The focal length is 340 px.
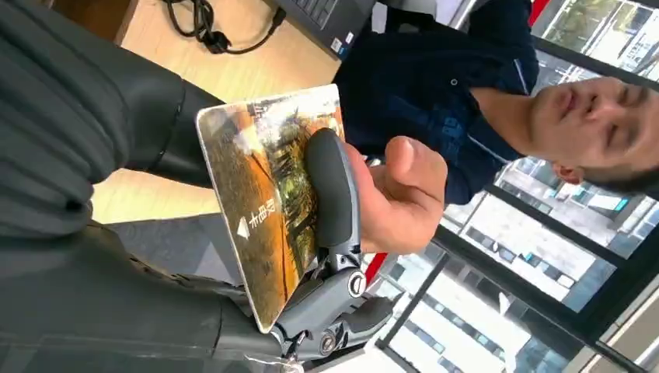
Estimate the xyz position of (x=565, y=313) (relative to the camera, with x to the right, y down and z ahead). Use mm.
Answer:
(1734, 917, 2449)

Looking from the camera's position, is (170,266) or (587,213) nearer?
(170,266)

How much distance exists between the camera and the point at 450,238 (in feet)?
9.262

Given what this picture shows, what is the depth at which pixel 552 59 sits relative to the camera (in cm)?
268.8

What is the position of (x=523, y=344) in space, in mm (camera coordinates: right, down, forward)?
(1743, 1402, 2997)

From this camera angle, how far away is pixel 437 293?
3255 mm

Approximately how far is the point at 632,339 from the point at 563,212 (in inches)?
38.55

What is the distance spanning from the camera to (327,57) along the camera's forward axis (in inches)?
21.15

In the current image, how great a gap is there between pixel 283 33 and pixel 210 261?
1.927 meters

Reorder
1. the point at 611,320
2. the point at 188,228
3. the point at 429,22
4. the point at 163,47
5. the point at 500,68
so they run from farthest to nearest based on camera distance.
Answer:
the point at 611,320 > the point at 188,228 > the point at 429,22 > the point at 500,68 > the point at 163,47

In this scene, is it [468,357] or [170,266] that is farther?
[468,357]

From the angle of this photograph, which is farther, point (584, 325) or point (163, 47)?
point (584, 325)

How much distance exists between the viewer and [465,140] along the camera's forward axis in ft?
1.875

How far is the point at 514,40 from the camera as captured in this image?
2.015ft

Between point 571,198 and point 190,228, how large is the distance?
276.3 centimetres

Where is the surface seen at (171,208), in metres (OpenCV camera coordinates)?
(-0.213, 0.026, 0.451)

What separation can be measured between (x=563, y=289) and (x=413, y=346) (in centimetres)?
143.6

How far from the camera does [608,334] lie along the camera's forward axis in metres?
2.400

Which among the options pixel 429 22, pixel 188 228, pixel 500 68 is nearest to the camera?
pixel 500 68

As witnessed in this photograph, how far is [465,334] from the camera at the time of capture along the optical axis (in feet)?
10.396

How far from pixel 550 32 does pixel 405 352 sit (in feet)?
10.307

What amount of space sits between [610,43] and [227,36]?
3216 millimetres

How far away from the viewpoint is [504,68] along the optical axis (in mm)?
583
